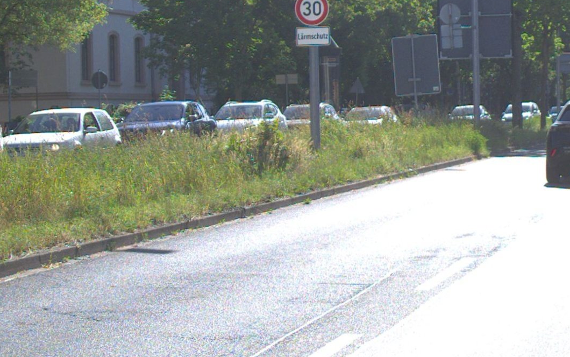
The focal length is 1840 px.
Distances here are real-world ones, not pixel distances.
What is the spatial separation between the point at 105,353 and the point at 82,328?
120 centimetres

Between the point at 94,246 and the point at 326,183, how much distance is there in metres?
10.9

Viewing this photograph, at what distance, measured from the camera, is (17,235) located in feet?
54.7

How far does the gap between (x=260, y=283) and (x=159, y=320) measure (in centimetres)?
263

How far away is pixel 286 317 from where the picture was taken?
1284 cm

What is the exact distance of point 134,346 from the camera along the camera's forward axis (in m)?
11.5

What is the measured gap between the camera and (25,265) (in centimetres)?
1582

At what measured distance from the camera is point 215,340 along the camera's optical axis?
11.7 m

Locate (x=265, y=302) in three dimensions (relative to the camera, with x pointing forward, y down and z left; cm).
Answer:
(1397, 93, 15)

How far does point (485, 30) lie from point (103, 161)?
3867 cm

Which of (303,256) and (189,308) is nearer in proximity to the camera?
(189,308)

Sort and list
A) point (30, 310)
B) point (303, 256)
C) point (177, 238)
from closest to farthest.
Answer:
point (30, 310)
point (303, 256)
point (177, 238)

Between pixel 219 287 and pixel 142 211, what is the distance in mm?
5231

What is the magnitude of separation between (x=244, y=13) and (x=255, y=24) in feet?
3.34

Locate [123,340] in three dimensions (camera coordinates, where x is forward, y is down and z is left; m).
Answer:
(11.54, 1.00, 1.00)

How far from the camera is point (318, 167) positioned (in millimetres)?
28479

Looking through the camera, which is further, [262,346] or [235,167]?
[235,167]

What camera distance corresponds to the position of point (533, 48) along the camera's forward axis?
67433 millimetres

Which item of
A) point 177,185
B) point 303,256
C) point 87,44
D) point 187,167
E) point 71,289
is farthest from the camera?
point 87,44

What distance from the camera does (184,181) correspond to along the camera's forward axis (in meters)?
22.6

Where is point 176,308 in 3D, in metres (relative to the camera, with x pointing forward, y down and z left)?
(13.55, 0.95, 0.80)

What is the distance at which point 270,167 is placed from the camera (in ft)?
89.7

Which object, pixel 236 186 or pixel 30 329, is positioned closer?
pixel 30 329
